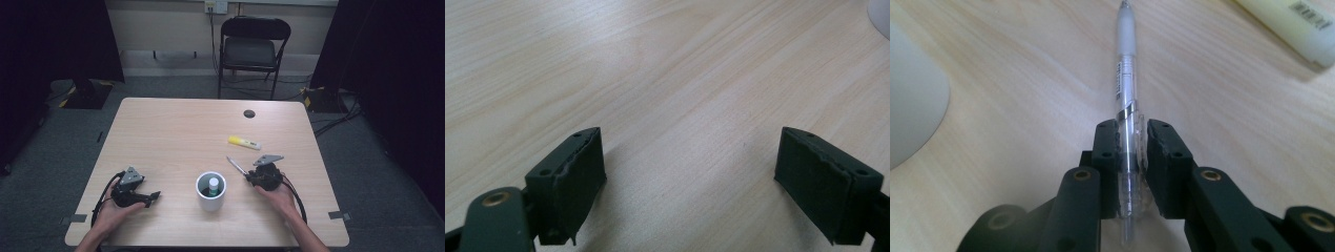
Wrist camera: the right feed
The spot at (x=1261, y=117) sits 0.12 m from the camera.
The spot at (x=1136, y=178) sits 0.09 m from the camera.
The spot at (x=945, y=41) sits 0.15 m from the camera.
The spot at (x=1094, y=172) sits 0.07 m from the camera.
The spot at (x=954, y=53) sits 0.15 m from the camera.
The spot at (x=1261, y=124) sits 0.12 m from the camera.
